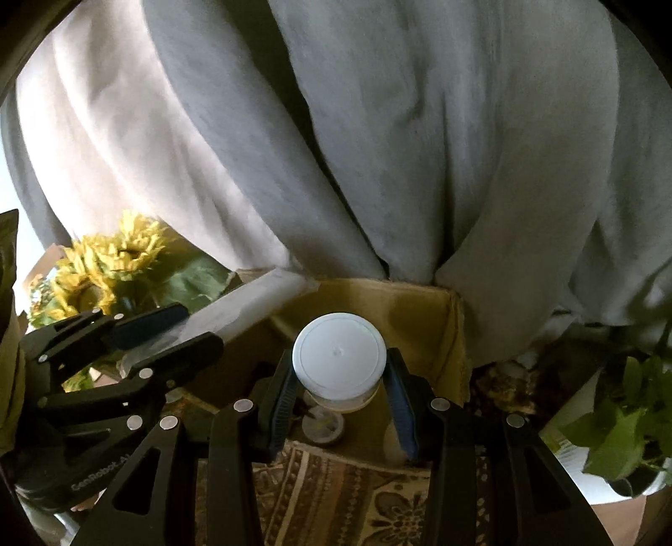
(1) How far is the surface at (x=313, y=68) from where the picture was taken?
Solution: Close to 0.102 m.
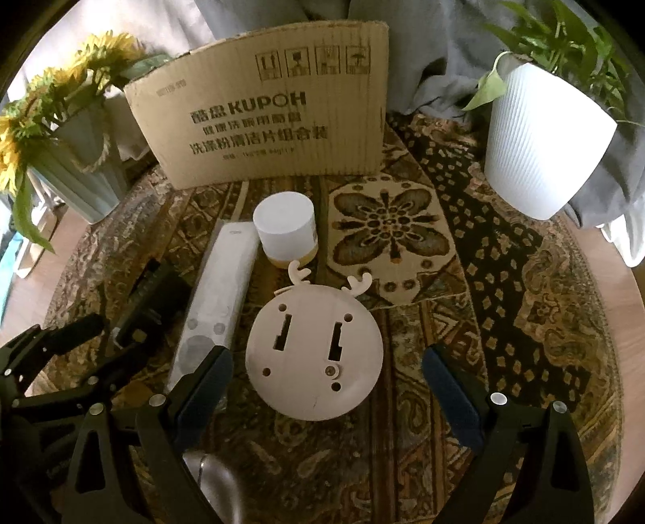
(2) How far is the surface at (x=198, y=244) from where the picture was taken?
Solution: Close to 0.195 m.
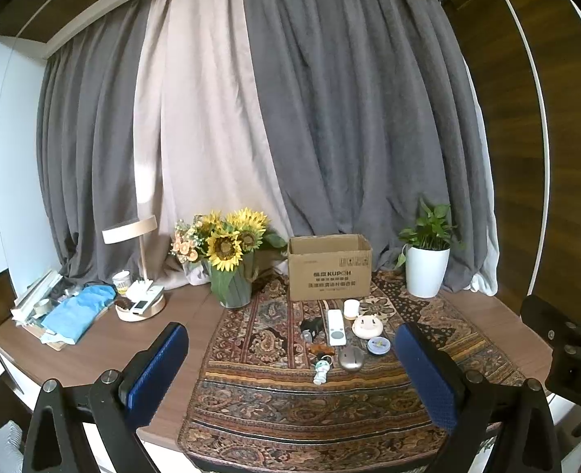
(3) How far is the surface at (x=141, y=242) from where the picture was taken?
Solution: Close to 0.739 m.
